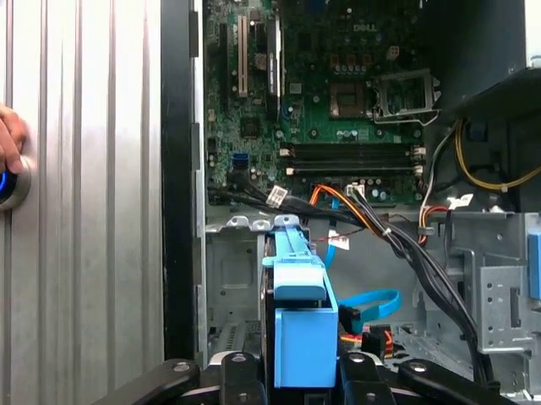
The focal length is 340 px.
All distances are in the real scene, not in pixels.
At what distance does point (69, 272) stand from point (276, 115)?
29.8 cm

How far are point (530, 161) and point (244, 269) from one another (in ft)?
1.086

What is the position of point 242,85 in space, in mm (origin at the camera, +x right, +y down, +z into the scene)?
(-29, -132, 365)

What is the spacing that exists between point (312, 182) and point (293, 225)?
0.147m

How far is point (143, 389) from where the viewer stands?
3.69 inches

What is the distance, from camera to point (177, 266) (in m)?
0.215

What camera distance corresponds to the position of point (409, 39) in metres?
0.376

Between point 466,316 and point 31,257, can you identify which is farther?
point 31,257

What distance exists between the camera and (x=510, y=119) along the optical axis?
376mm

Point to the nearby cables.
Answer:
(385, 232)

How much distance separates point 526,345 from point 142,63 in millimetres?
454

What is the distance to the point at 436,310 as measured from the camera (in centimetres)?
35.9

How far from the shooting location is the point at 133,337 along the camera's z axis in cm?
38.7

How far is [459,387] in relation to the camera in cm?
9.7

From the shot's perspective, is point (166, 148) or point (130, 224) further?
point (130, 224)

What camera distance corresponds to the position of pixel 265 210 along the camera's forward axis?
32.1 cm

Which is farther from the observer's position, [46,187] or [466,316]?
[46,187]

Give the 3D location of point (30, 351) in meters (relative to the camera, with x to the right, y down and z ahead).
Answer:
(-0.275, 0.168, 0.384)
